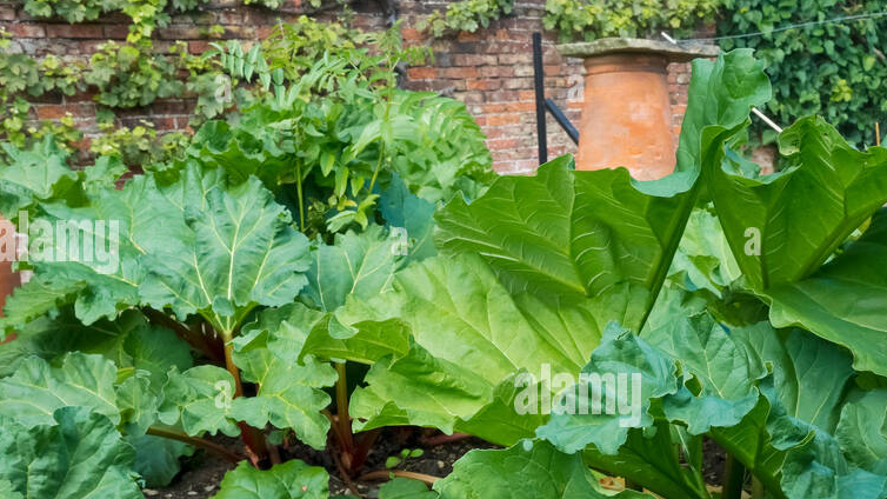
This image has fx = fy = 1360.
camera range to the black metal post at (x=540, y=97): 4.8 m.
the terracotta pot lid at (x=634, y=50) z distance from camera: 3.6 m.
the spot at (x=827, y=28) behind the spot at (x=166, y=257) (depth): 3.9 m.
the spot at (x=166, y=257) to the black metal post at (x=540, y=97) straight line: 2.7 m.
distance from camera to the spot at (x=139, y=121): 4.6 m.
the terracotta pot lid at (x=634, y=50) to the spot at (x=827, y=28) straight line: 2.8 m.
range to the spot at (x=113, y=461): 1.8 m.
